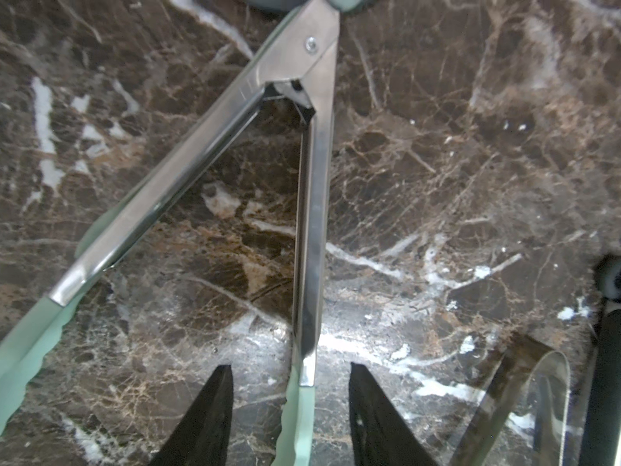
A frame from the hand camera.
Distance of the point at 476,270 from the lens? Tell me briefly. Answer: The distance between the lens and the point at 476,270 is 15 centimeters.
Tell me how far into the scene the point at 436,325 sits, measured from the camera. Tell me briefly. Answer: In this image, the depth of the point at 436,325 is roughly 15 centimeters.
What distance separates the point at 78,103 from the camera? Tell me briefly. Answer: The z-distance from the camera to the point at 78,103 is 10 centimeters.
